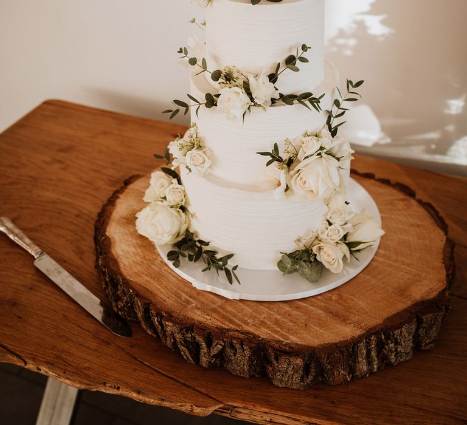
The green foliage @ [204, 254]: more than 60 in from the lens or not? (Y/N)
N
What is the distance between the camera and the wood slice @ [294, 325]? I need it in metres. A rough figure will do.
1.05 m
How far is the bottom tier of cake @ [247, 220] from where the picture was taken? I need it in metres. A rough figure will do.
1.06 m
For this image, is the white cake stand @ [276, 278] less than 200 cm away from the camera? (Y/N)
Y
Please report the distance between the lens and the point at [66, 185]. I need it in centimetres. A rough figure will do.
139 cm
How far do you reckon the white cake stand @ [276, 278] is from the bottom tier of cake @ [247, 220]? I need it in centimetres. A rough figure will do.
10 cm
